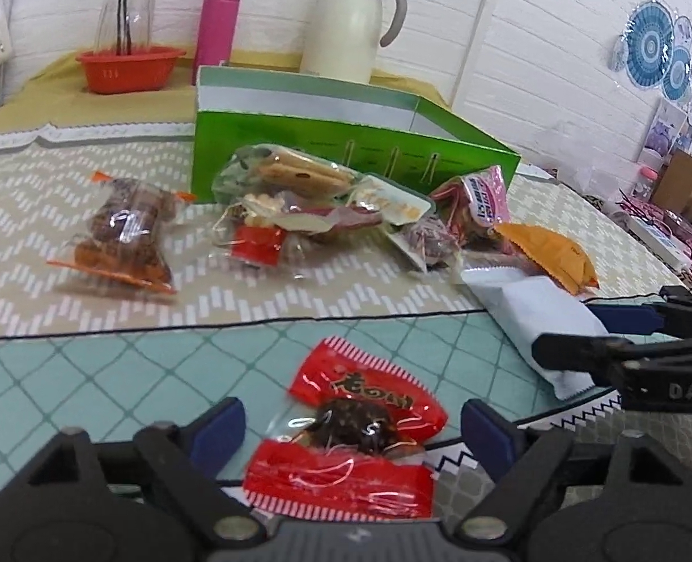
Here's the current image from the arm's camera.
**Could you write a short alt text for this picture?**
A gripper reaches over a patterned tablecloth scattered with wrapped snacks in front of an open box.

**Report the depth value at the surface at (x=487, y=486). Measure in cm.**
about 15.0cm

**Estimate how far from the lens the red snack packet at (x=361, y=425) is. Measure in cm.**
about 15.3cm

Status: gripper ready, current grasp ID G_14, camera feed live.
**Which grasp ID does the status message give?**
Grasp ID G_14

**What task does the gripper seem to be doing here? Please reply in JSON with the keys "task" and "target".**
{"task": "picking up a wrapped snack from the table", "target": "red and clear snack packet"}

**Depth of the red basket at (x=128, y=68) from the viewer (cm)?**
about 50.2cm

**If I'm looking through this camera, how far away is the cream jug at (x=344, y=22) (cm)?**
about 63.0cm

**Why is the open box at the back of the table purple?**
The open box is actually green on the outside, not purple.

